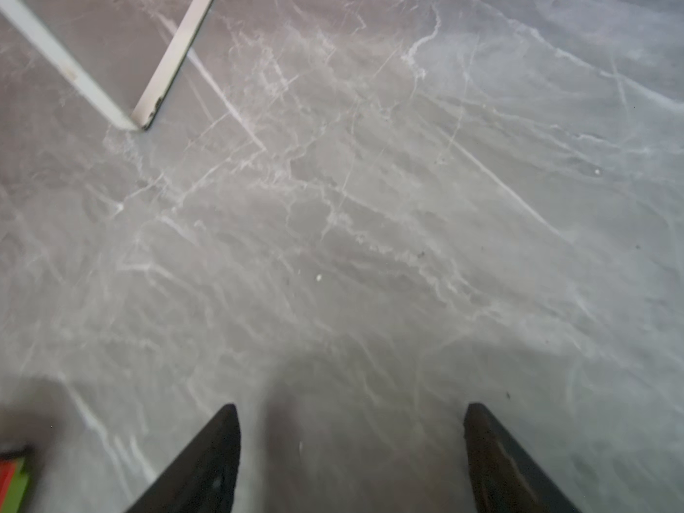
Q: does pixel (x=667, y=280) sit closer to the lens than pixel (x=201, y=121) does
True or false?
A: True
Q: Let me know the depth of pixel (x=471, y=276). Answer in centimetres.
A: 11.8 cm
Q: Checking: how far is pixel (x=10, y=7) from my camera right now? Answer in centimetres.
A: 11.1 cm
